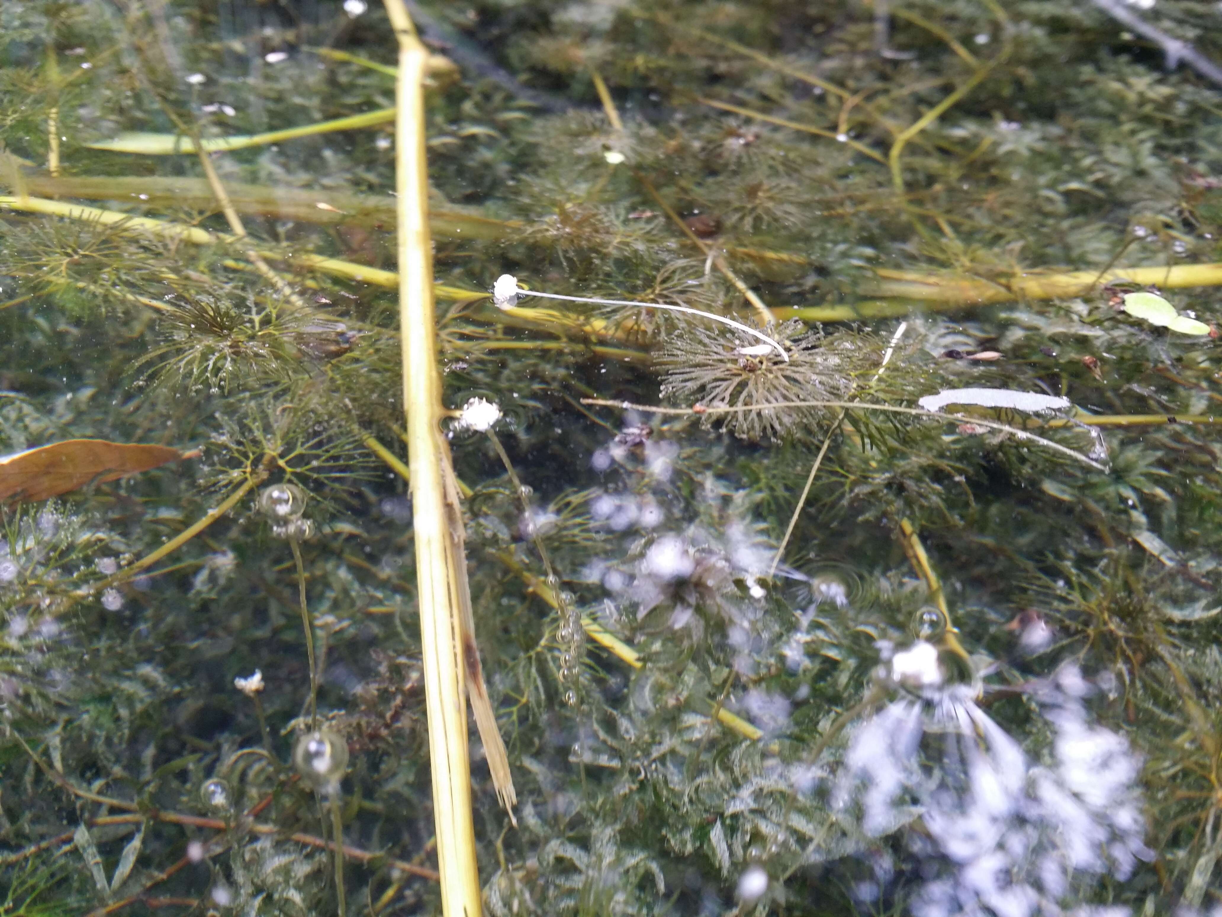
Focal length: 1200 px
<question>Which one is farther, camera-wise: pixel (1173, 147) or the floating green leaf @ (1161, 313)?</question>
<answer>pixel (1173, 147)</answer>
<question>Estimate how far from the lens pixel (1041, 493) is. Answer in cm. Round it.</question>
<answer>12 centimeters</answer>
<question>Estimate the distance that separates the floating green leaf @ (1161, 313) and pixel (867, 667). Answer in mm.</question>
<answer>56 millimeters</answer>
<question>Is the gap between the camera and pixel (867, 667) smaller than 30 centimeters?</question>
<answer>yes</answer>
